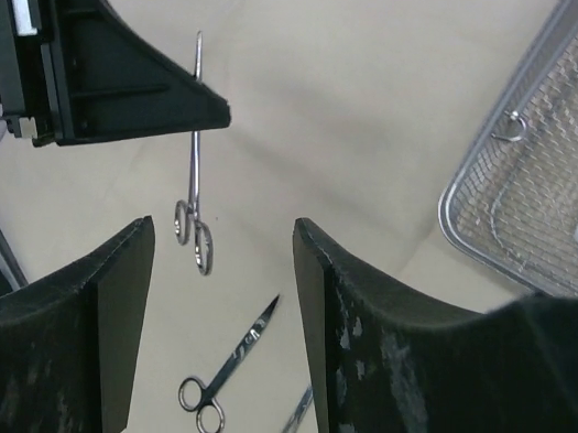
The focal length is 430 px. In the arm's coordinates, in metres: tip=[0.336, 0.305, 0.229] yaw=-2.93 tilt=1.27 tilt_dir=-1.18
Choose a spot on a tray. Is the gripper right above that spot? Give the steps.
Tray: at (513, 202)
Going straight down, the gripper lands at: (376, 281)
Gap right in the picture: about 0.097 m
Gap up in the picture: about 0.045 m
Picture right, in the arm's axes = (cos(yaw), sin(yaw)) = (cos(-2.93), sin(-2.93)) = (-0.978, -0.210)
Picture up, in the arm's axes = (-sin(yaw), cos(yaw)) = (0.210, -0.978)
Move = gap right * picture right + gap up * picture up = 0.097 * (-0.978, -0.210) + 0.045 * (0.210, -0.978) = (-0.085, -0.064) m
Target = tip + move = (0.336, 0.305) + (-0.085, -0.064) = (0.251, 0.241) m
Length of the move = sqrt((-0.085)^2 + (-0.064)^2) = 0.106 m
Lined up (within 0.02 m)? 0.106 >= 0.02, so no
